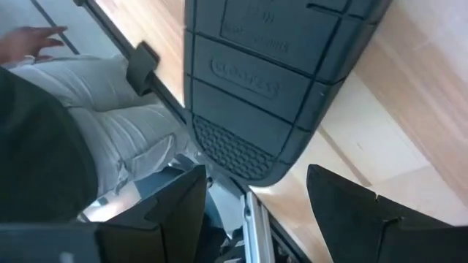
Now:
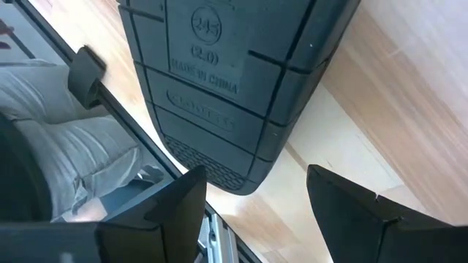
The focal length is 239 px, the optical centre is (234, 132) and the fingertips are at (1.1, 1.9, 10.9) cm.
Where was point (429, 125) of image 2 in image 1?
[457, 111]
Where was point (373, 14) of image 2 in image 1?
[404, 11]
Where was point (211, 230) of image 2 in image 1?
[246, 206]
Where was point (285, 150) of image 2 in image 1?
[318, 132]
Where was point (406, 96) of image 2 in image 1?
[436, 85]
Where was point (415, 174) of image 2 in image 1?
[442, 156]
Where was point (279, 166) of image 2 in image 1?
[312, 147]
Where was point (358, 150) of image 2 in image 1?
[387, 134]
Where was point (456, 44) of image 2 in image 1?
out of view
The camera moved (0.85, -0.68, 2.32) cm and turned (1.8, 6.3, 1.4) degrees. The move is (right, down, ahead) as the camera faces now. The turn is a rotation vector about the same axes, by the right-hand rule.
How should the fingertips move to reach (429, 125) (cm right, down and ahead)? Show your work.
Same point in image 1: (457, 111)
Lens distortion: small
Corrected for the turn = (457, 111) rotated by (-1.8, -6.3, -1.4) degrees = (411, 115)
Parallax in x = 411 − 429 = -18 px
Pixels from centre = 411 − 234 = 177 px
Depth = (focal length × move right − pixels from centre × move ahead) / parallax = (239 × 0.85 − 177 × 2.32) / (-18) = (203.15 − 410.64) / (-18) = -207.49 / (-18) = 11.5 cm
Right of the camera = (x − centre x) × depth / focal length = (429 − 234) × 11.5 / 239 = 9.4 cm
Down from the camera = (y − centre y) × depth / focal length = (125 − 132) × 11.5 / 239 = -0.3 cm
Offset = (right, down, depth) − fingertips = (9.4, -0.3, 11.5) − (1.1, 1.9, 10.9) = (8.3, -2.2, 0.6) cm
If I closed now, would that point be between the fingertips? no
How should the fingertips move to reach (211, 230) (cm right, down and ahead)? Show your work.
Same point in image 1: (246, 206)
Lens distortion: small
Corrected for the turn = (246, 206) rotated by (-1.8, -6.3, -1.4) degrees = (222, 214)
Parallax in y = 214 − 230 = -16 px
Pixels from centre = 214 − 132 = 82 px
Depth = (focal length × move down − pixels from centre × move ahead) / parallax = (239 × (-0.68) − 82 × 2.32) / (-16) = (-162.52 − 190.24) / (-16) = -352.76 / (-16) = 22.0 cm
Right of the camera = (x − centre x) × depth / focal length = (211 − 234) × 22.0 / 239 = -2.1 cm
Down from the camera = (y − centre y) × depth / focal length = (230 − 132) × 22.0 / 239 = 9.0 cm
Offset = (right, down, depth) − fingertips = (-2.1, 9.0, 22.0) − (1.1, 1.9, 10.9) = (-3.2, 7.1, 11.1) cm
If I closed now, would that point be between the fingertips? no
